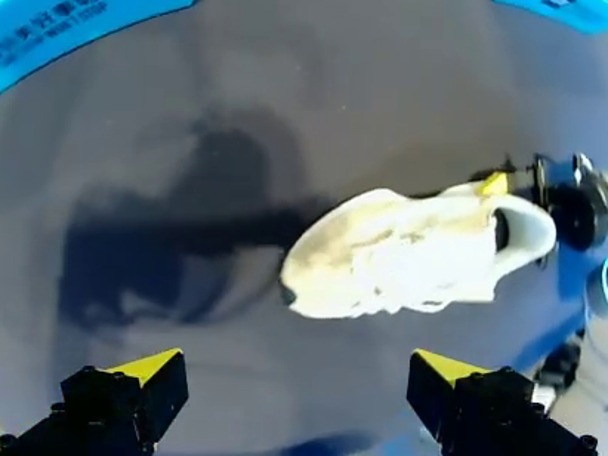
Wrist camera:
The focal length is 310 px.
In camera coordinates, the point at <204, 133> has a depth of 28.3 cm.
Checking the point at <554, 293> against the point at <65, 285>, the one with less depth is the point at <65, 285>.
The camera is separated from the point at <48, 98> by 23.6 cm.
From where the picture was taken, the point at <243, 173> is about 29.7 cm away.
The estimated depth of the point at <167, 99> from the camera is 26.8 cm.
